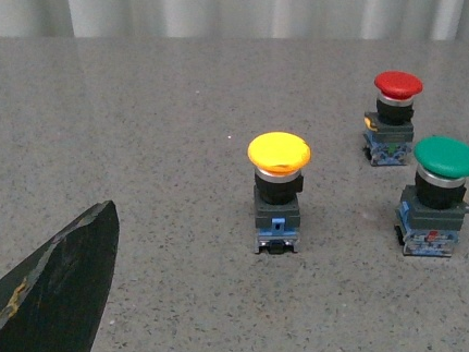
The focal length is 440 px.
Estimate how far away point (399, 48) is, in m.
0.65
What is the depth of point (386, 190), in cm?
34.7
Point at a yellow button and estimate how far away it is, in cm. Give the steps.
Location: (278, 152)
Opposite edges: (248, 153), (310, 153)
Size in the image = 310 − 248 = 62 px
Physical size ≈ 3.8 cm
Distance from the camera = focal length × physical size ÷ size in the image = 440 × 3.8 ÷ 62 = 27.0 cm
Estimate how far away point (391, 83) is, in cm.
34.6
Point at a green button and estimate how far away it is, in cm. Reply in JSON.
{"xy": [447, 157], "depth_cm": 25.2}
